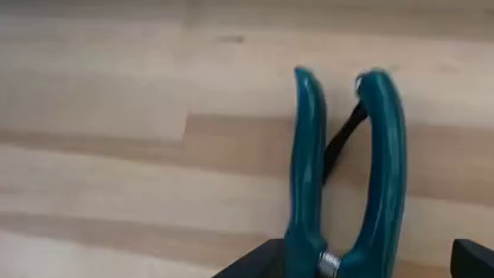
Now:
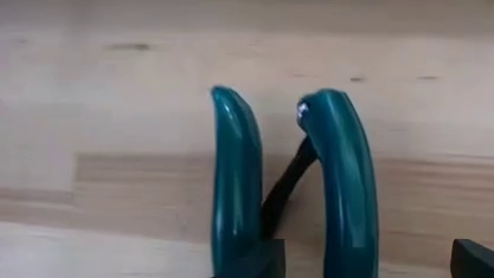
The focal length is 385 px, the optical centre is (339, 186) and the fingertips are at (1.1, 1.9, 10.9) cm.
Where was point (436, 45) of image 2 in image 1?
[454, 44]
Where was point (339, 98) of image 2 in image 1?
[386, 79]
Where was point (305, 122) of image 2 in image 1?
[360, 92]
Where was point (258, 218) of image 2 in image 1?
[322, 164]
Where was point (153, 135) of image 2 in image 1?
[245, 102]
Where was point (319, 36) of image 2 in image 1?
[369, 34]
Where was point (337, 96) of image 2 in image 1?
[384, 77]
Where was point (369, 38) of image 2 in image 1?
[405, 37]
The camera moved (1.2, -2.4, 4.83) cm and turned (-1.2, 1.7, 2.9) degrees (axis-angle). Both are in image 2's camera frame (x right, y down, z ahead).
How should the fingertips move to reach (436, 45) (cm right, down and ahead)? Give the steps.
In image 1: (454, 44)
Lens distortion: small
Without the rotation = (454, 44) rotated by (1.2, -1.7, -2.9) degrees = (435, 31)
Disparity in y = 31 - 45 = -14 px
Pixels from centre = 31 - 186 = -155 px
Depth = (focal length · move down - pixels from centre · move ahead) / disparity = (385 · (-2.4) - (-155) · 4.83) / (-14) = (-924 - (-748.65)) / (-14) = -175.35 / (-14) = 12.5 cm
Right of the camera = (x - centre x) · depth / focal length = (436 - 339) · 12.5 / 385 = 3.1 cm
Down from the camera = (y - centre y) · depth / focal length = (45 - 186) · 12.5 / 385 = -4.6 cm
Offset = (right, down, depth) - fingertips = (3.1, -4.6, 12.5) - (1.1, 1.9, 10.9) = (2.0, -6.5, 1.6) cm
Between the fingers? no
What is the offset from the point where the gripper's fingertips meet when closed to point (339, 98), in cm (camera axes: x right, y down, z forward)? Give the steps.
In image 1: (386, 79)
Lens distortion: small
Without the rotation = (386, 79) rotated by (1.2, -1.7, -2.9) degrees = (369, 69)
Disparity in x = 369 - 339 = 30 px
Pixels from centre = 369 - 339 = 30 px
Depth = (focal length · move right - pixels from centre · move ahead) / disparity = (385 · 1.2 - 30 · 4.83) / 30 = (462 - 144.9) / 30 = 317.1 / 30 = 10.6 cm
Right of the camera = (x - centre x) · depth / focal length = (339 - 339) · 10.6 / 385 = 0.0 cm
Down from the camera = (y - centre y) · depth / focal length = (98 - 186) · 10.6 / 385 = -2.4 cm
Offset = (right, down, depth) - fingertips = (0.0, -2.4, 10.6) - (1.1, 1.9, 10.9) = (-1.1, -4.3, -0.3) cm
Between the fingers? no
